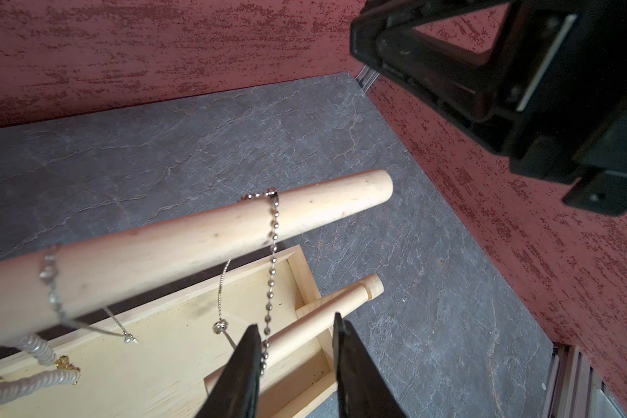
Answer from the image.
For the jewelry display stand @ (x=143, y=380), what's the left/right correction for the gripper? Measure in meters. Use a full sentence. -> The TCP must translate sideways to align with the jewelry display stand @ (x=143, y=380), by 0.146 meters left.
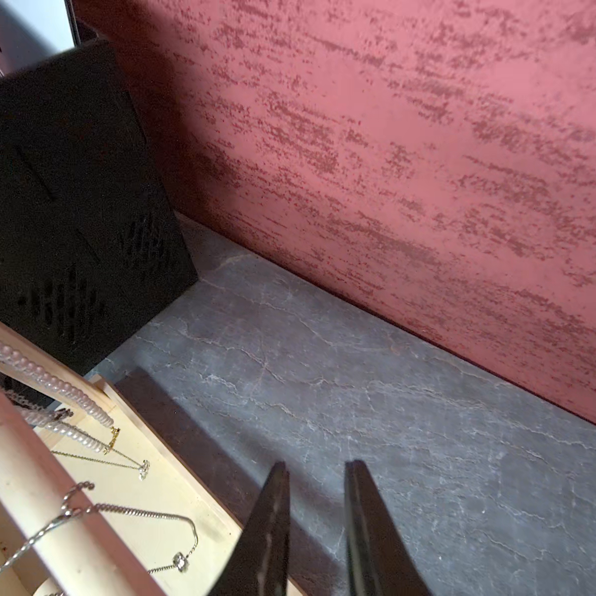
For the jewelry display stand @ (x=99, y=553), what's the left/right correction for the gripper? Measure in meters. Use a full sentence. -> The TCP must translate sideways to align with the jewelry display stand @ (x=99, y=553), by 0.072 meters left.
